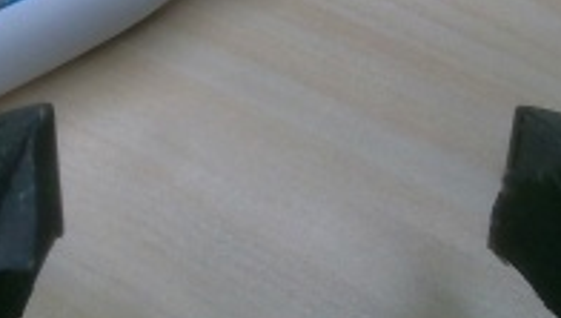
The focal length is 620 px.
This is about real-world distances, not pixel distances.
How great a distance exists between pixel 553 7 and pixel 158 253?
4.35 inches

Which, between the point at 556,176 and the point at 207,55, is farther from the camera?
the point at 207,55

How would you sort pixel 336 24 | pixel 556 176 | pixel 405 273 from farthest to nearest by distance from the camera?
pixel 336 24 → pixel 405 273 → pixel 556 176

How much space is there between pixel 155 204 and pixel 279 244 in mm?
27

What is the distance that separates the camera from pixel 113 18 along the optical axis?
13.3 cm

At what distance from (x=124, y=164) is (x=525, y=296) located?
8.4 cm

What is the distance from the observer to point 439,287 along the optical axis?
0.416ft

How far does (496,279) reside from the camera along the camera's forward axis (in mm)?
128

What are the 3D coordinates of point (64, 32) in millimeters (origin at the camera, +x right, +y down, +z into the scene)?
(-46, -27, 128)

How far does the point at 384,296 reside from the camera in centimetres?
12.6

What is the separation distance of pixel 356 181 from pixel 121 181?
0.050 m

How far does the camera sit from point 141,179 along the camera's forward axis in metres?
0.133

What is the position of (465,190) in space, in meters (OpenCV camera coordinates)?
(0.038, 0.006, 0.135)

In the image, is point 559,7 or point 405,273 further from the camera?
point 559,7

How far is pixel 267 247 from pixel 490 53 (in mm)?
70

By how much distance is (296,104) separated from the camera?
141mm

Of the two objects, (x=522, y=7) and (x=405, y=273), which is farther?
(x=522, y=7)

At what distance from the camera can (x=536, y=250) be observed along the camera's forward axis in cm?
9.0

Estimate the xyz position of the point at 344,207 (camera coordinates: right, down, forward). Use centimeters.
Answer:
(1.3, 1.0, 13.2)

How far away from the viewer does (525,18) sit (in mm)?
153

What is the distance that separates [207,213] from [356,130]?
37 millimetres

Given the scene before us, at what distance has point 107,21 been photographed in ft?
0.436

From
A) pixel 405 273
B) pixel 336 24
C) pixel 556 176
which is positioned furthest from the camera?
pixel 336 24
